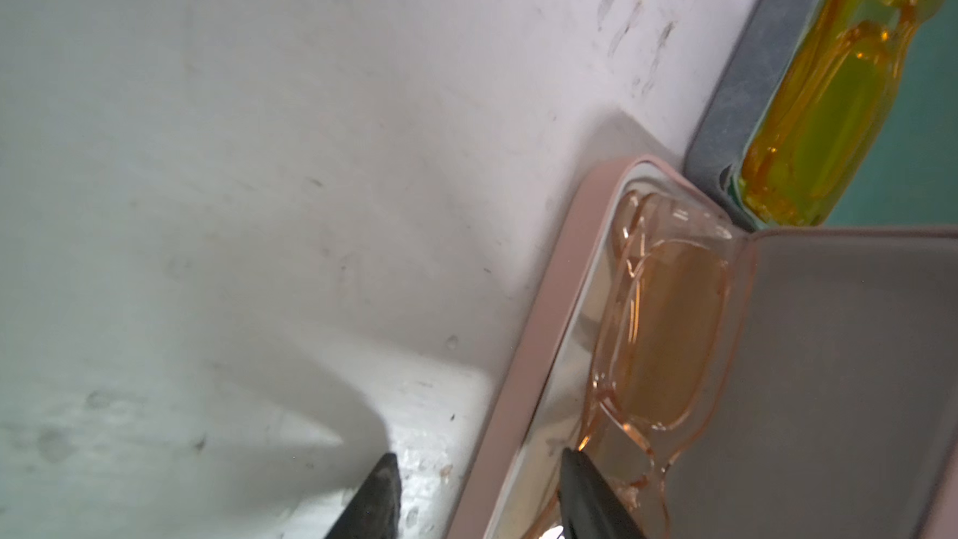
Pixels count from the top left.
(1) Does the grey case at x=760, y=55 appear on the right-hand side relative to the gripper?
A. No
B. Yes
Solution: B.
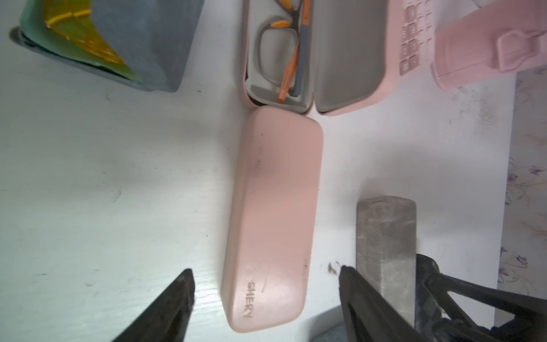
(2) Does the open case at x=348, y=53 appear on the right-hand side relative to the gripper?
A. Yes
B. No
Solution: A.
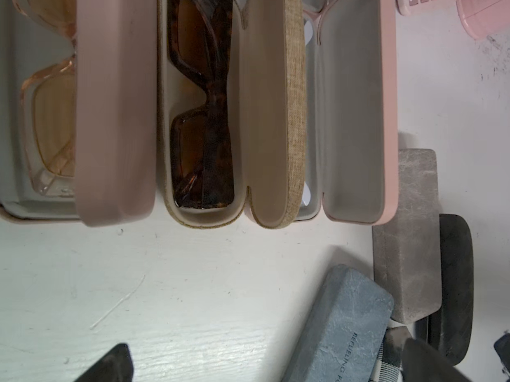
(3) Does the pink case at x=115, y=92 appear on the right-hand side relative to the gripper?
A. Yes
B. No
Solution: B.
